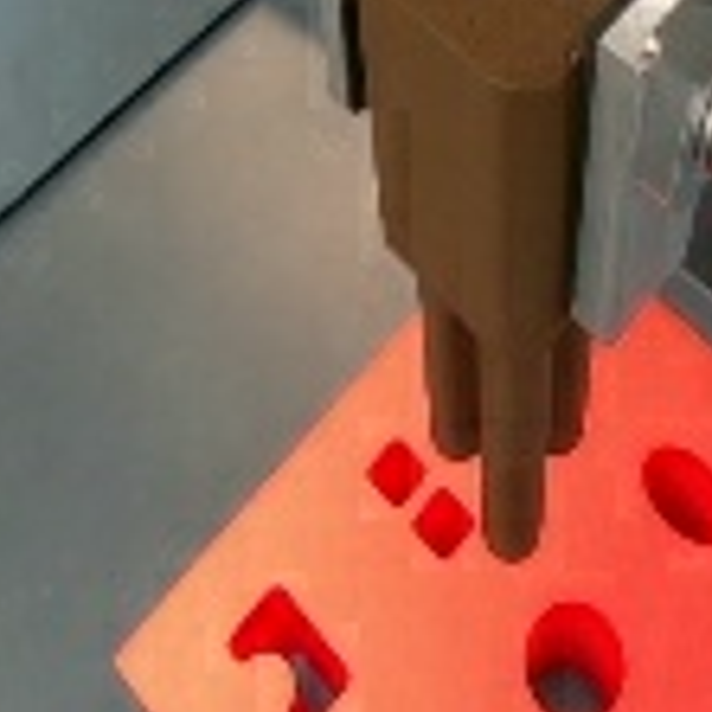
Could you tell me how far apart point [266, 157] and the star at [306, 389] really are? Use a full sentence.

I don't see the star anywhere in the frame.

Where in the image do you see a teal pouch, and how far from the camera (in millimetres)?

No teal pouch in view, so I can't say.

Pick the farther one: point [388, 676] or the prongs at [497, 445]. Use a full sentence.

Given point [388, 676] and the prongs at [497, 445], the farther one from the lens is point [388, 676].

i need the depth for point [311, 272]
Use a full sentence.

Seen from the camera, point [311, 272] lies at a depth of 495 millimetres.

